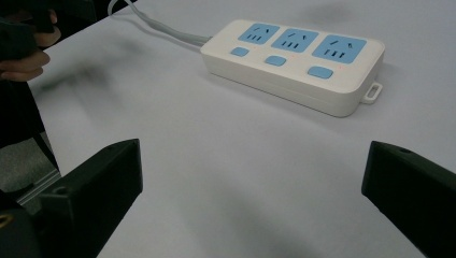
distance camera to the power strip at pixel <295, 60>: 20.3 cm.
